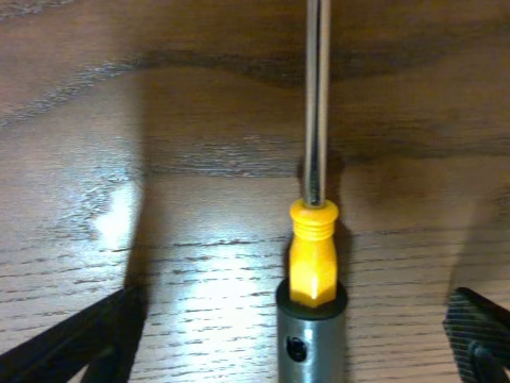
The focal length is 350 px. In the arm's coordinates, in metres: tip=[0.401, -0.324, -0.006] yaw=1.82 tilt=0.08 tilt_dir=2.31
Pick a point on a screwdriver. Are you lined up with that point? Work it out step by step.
Screwdriver: at (312, 250)
Spot straight below the gripper: (290, 316)
Gap right in the picture ≈ 0.005 m
Gap up in the picture ≈ 0.027 m
Picture right, in the arm's axes = (cos(yaw), sin(yaw)) = (cos(1.82), sin(1.82)) = (-0.247, 0.969)
Picture up, in the arm's axes = (-sin(yaw), cos(yaw)) = (-0.969, -0.247)
Move = gap right × picture right + gap up × picture up = 0.005 × (-0.247, 0.969) + 0.027 × (-0.969, -0.247) = (-0.027, -0.002) m
Goal = tip + move = (0.401, -0.324) + (-0.027, -0.002) = (0.374, -0.326) m
Length of the move = √((-0.027)² + (-0.002)²) = 0.027 m
Lined up (within 0.02 m)? 0.027 ≥ 0.02, so no
